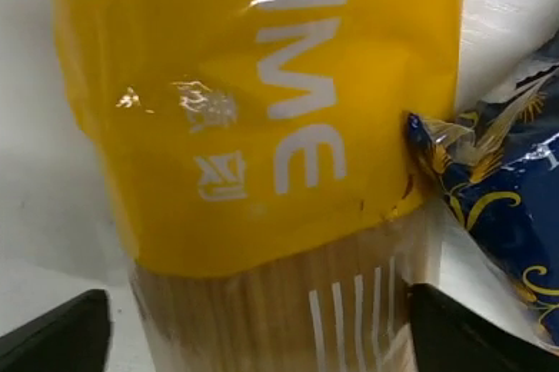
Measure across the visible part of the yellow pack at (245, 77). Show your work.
Actual size ≈ 7.8 cm
Endpoints: (66, 77), (455, 77)
Apparent size = 455 - 66 = 389 px
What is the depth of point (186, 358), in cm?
13.5
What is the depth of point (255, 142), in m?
0.103
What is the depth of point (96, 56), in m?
0.100
